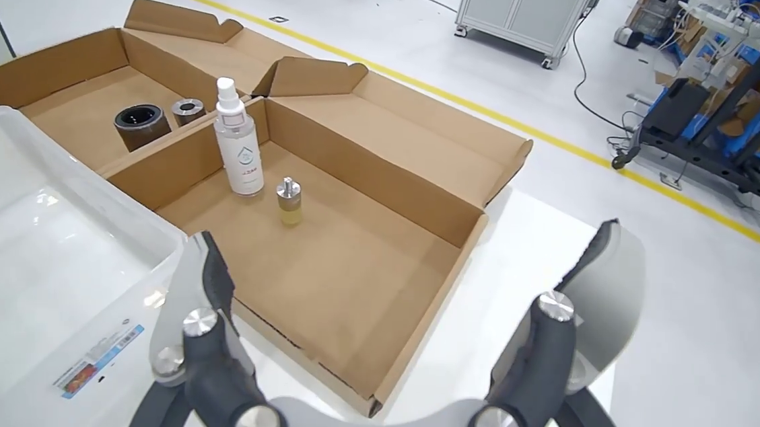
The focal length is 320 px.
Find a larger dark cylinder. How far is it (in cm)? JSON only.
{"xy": [137, 126], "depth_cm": 35.0}
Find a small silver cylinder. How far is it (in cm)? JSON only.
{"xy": [188, 111], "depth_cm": 41.0}
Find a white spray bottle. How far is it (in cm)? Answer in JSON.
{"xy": [237, 144], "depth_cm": 34.1}
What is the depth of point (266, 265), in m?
0.340
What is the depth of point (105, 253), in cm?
32.4
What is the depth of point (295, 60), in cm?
45.0
